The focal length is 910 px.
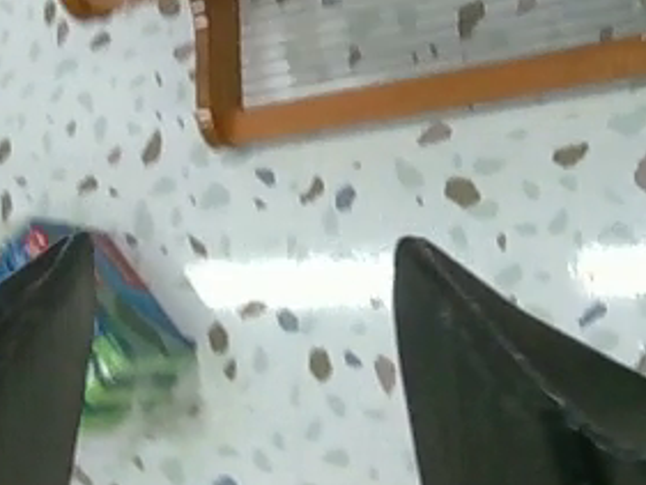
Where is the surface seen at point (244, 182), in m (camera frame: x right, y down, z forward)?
(-0.051, -0.039, 0.576)

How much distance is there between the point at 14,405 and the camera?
100 millimetres

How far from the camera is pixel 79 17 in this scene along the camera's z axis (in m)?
0.44

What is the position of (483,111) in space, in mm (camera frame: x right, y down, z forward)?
(90, -75, 516)

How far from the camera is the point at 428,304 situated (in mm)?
126

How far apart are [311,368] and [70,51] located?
0.30 m

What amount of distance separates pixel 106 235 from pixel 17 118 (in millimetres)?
131

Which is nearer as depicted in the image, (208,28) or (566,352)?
(566,352)

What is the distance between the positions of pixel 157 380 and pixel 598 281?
0.840ft

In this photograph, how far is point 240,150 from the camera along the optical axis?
579mm

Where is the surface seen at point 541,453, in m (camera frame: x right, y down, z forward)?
(0.018, 0.018, 0.080)

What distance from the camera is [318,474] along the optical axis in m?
0.54

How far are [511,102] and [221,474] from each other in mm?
279

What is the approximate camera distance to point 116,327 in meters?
0.53

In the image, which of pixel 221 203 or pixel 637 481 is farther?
pixel 221 203

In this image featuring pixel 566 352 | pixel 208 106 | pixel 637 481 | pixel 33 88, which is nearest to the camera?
pixel 637 481

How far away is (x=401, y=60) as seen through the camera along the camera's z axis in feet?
1.77

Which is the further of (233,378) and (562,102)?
(233,378)

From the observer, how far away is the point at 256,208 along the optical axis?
57.0 centimetres

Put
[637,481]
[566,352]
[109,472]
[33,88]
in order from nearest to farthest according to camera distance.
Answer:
[637,481] → [566,352] → [109,472] → [33,88]

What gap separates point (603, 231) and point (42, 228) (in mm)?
330

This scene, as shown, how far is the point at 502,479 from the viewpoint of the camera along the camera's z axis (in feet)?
0.30

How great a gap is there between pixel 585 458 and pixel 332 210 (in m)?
0.48
